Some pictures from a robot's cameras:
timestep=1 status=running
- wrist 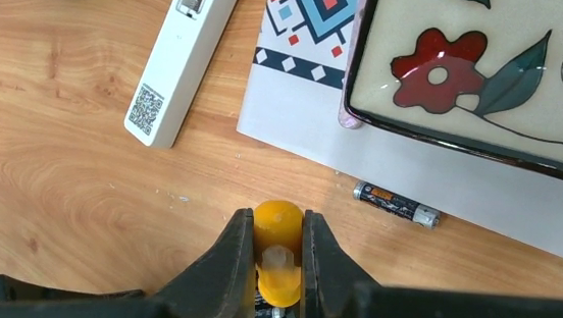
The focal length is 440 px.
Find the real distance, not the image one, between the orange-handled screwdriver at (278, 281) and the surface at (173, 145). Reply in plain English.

distance from the orange-handled screwdriver at (278, 281) to the surface at (173, 145) is roughly 19.0 centimeters

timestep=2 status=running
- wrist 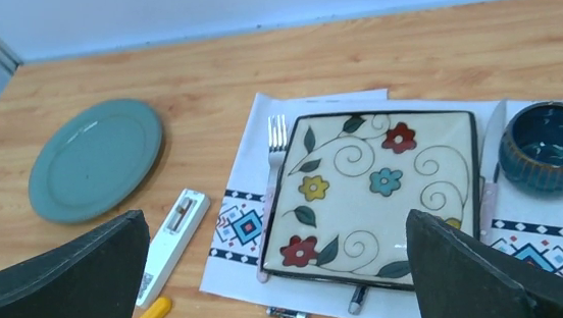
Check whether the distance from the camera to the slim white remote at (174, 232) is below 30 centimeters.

No.

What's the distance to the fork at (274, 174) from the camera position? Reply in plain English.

Relative to the camera, the fork at (274, 174) sits at a depth of 53.8 centimeters.

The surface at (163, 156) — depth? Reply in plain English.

The camera sees the surface at (163, 156) at a depth of 62.5 centimeters.

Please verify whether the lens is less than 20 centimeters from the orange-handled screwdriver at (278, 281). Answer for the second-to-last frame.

Yes.

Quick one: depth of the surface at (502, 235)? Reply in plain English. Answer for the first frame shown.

Along the camera's viewing axis, the surface at (502, 235) is 19.1 centimeters out.

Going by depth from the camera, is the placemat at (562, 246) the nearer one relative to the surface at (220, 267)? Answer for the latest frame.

Yes.

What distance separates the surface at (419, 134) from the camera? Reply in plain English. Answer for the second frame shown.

The picture puts the surface at (419, 134) at a depth of 50.1 centimeters.

